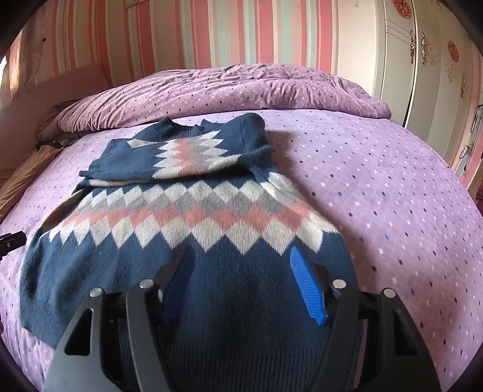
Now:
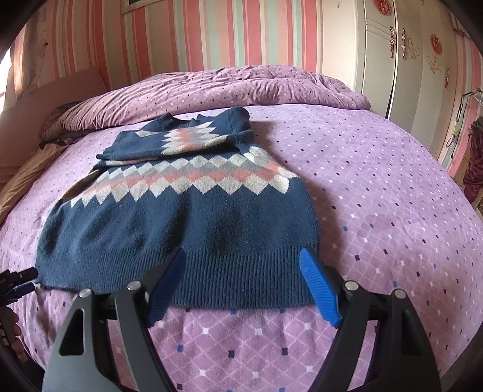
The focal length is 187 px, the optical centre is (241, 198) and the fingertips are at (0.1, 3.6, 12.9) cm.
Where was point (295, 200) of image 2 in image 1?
[332, 263]
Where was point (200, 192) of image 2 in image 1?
[202, 247]
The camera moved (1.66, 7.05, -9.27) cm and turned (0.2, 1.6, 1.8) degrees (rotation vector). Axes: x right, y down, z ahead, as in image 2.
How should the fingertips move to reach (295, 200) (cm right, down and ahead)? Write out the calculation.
Match in image 1: (332, 263)
Lens distortion: too large to triangulate
Estimated depth: about 26.9 cm
Right of the camera: about 8.0 cm
Down from the camera: about 0.2 cm
Offset = (right, down, depth) - fingertips = (8.0, 0.2, 26.9) - (0.1, 3.6, 12.9) = (7.9, -3.4, 14.0) cm
Is that point where the fingertips would close? no
